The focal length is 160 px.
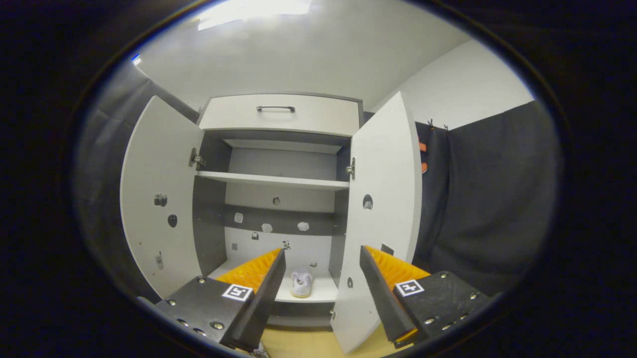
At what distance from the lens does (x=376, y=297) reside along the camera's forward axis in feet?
0.256

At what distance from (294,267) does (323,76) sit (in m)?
2.098

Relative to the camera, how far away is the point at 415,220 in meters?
0.175

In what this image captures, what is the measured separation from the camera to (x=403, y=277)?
0.079 m

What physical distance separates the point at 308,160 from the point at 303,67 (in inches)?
60.60

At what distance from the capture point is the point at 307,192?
68.5 centimetres

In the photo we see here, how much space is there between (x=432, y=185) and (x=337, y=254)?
736mm

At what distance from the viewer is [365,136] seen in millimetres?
351

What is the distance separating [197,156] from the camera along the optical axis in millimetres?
368

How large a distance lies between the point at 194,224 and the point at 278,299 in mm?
390

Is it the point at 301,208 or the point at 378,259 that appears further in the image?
the point at 301,208

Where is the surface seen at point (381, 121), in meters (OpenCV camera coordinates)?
(0.122, -0.136, 0.274)

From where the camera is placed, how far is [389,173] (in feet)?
0.803

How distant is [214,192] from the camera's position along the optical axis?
528 millimetres

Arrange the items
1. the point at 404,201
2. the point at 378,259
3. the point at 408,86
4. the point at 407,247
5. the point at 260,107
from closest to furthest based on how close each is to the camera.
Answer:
the point at 378,259, the point at 407,247, the point at 404,201, the point at 260,107, the point at 408,86

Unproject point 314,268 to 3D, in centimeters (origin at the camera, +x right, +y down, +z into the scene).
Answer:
(-2.2, 45.7, 64.8)

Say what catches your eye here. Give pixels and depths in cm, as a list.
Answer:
- cabinet [281,113]: 41.8 cm

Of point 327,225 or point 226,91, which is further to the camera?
point 226,91
